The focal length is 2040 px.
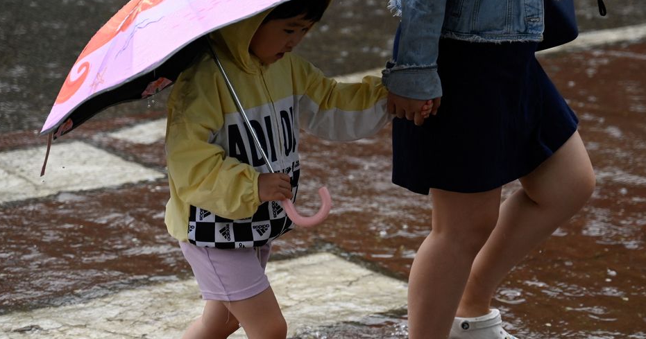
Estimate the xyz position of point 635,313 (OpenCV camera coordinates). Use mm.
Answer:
(1073, 494, 7013)

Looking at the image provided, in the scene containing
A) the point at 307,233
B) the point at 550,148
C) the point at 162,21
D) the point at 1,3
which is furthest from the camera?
the point at 1,3

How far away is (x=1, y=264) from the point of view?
7760 mm

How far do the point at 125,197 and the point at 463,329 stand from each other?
11.1 ft

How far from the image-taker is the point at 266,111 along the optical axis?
508 cm

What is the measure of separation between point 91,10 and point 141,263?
8607 millimetres

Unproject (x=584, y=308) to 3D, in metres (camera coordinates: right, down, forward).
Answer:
(0.91, 0.48, 7.09)

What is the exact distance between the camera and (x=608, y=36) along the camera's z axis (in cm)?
1585

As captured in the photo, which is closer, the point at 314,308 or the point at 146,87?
the point at 146,87

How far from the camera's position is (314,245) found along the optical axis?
324 inches

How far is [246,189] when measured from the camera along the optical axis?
4652mm

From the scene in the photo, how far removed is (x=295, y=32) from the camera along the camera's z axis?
499 cm

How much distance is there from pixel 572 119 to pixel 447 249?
0.54 meters

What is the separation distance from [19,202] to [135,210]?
528 millimetres

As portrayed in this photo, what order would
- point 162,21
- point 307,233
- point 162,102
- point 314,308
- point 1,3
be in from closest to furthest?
point 162,21
point 314,308
point 307,233
point 162,102
point 1,3

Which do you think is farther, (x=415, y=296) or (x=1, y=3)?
(x=1, y=3)

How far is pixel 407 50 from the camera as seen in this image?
5028 mm

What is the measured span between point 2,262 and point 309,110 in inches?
105

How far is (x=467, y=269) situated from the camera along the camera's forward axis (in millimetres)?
5639

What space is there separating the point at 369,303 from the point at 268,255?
178 cm

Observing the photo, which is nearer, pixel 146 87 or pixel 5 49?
pixel 146 87

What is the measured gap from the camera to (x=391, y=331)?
6716mm

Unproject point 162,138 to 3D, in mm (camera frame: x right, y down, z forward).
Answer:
(-860, -164, 10941)
